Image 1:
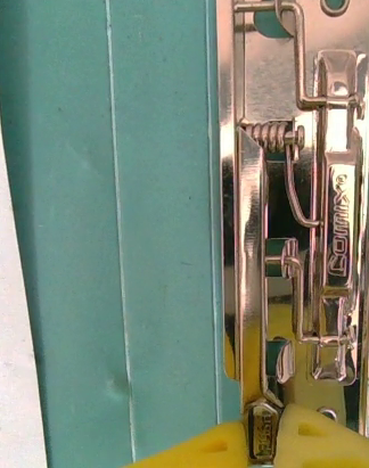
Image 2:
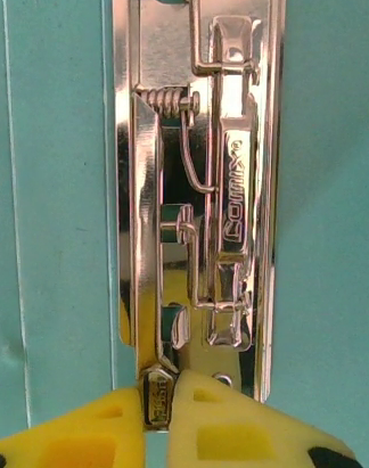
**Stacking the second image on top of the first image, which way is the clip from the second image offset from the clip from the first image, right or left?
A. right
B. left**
B

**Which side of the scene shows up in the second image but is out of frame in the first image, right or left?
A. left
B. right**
B

